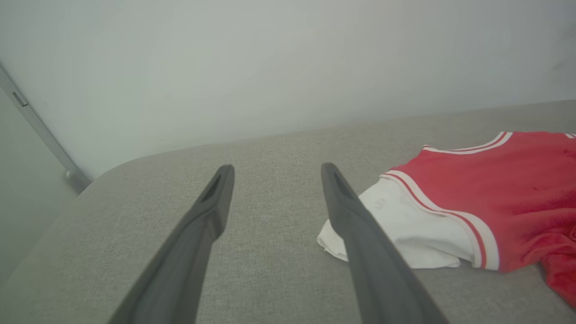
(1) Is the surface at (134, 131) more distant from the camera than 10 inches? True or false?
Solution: True
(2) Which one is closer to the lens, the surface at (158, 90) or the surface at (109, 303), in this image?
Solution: The surface at (109, 303)
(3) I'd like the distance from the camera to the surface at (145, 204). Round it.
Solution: 11 inches
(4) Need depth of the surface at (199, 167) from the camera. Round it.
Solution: 14 inches
